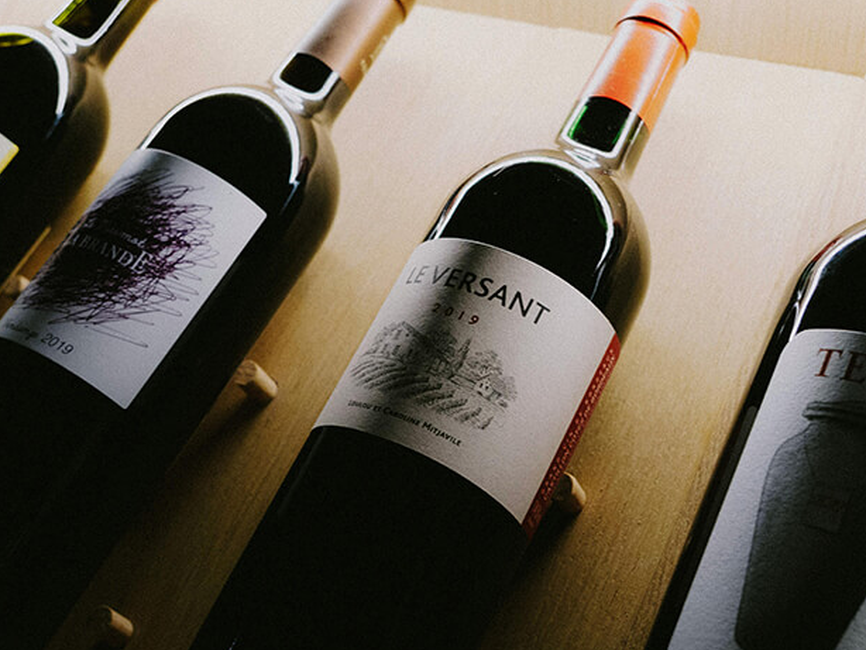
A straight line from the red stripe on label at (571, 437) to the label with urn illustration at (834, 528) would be 103mm long.
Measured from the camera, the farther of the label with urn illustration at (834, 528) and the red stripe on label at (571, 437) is the red stripe on label.
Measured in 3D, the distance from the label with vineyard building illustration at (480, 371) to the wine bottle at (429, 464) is 33mm.
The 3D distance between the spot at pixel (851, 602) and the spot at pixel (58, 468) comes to 270mm.
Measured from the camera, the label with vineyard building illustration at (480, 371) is 347mm away.
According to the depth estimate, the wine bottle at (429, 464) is 346mm from the camera.
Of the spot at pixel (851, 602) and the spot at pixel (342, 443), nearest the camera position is the spot at pixel (851, 602).
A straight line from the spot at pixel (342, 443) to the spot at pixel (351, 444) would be 4mm long.
